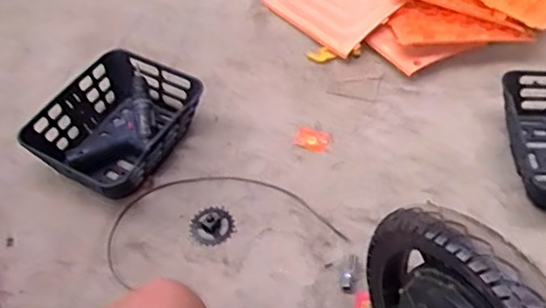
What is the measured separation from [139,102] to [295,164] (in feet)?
1.213

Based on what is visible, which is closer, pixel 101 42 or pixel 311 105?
pixel 311 105

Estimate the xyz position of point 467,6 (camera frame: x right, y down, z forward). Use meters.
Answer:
(0.484, -0.366, 1.396)

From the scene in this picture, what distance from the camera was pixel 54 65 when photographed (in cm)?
138.8

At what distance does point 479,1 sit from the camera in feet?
4.406

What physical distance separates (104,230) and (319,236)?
0.426 meters

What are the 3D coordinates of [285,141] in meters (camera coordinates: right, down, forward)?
(0.028, -0.028, 1.228)

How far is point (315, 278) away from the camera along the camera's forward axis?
1.028 meters

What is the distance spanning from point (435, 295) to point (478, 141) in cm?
58.7

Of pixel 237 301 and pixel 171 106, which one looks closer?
pixel 237 301

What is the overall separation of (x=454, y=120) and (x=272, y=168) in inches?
16.59

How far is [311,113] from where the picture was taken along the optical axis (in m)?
1.280

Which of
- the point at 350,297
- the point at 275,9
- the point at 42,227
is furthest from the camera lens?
the point at 275,9

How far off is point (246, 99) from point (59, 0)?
0.667 meters

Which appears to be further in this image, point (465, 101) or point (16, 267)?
point (465, 101)

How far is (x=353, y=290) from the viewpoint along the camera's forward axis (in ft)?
3.316

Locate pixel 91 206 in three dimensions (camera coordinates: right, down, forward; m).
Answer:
(-0.372, 0.107, 1.152)

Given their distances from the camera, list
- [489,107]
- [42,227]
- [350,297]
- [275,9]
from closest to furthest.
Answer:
[350,297], [42,227], [489,107], [275,9]

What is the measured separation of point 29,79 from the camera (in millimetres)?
1380

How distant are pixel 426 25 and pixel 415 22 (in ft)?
0.094

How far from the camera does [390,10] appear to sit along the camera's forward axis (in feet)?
4.578

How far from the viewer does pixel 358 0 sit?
1435 mm

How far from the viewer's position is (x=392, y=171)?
1174 millimetres
